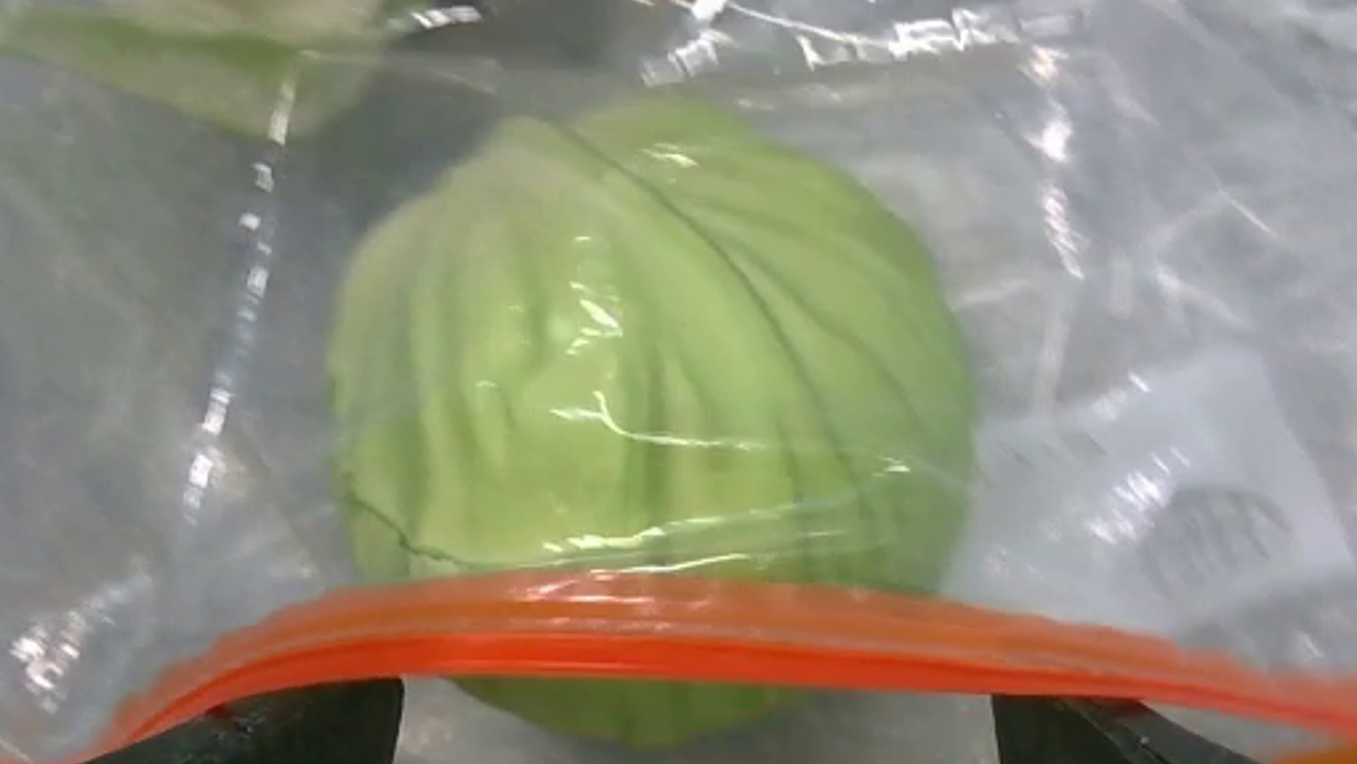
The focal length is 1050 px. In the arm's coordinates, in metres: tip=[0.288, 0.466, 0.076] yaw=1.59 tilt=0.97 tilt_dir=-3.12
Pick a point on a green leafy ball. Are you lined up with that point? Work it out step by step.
Green leafy ball: at (645, 342)
Going straight down, the gripper lands at: (704, 655)
Gap right in the image ~ -0.007 m
Gap up in the image ~ 0.047 m
Image right, in the arm's axes = (cos(yaw), sin(yaw)) = (cos(1.59), sin(1.59)) = (-0.019, 1.000)
Image up, in the arm's axes = (-sin(yaw), cos(yaw)) = (-1.000, -0.019)
Move = gap right * image right + gap up * image up = -0.007 * (-0.019, 1.000) + 0.047 * (-1.000, -0.019) = (-0.047, -0.008) m
Target = tip + move = (0.288, 0.466) + (-0.047, -0.008) = (0.241, 0.458) m
Length of the move = sqrt((-0.047)**2 + (-0.008)**2) = 0.048 m
Lined up (within 0.02 m)? 0.048 >= 0.02, so no
